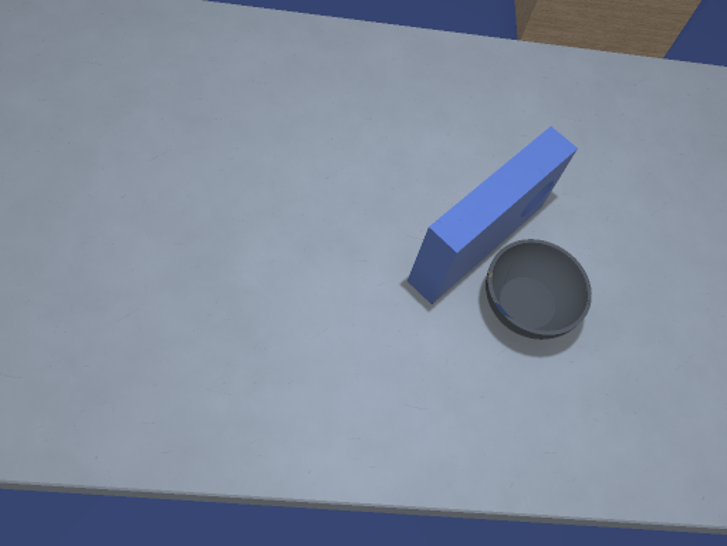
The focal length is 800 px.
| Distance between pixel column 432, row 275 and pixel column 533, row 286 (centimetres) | 13 |
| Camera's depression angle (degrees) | 61 |
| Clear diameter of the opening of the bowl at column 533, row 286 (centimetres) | 10 |
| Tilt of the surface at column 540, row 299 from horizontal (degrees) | 0 |
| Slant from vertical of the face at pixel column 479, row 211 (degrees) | 90 |
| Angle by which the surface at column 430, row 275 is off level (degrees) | 90 |
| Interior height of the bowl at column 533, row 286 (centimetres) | 4 |
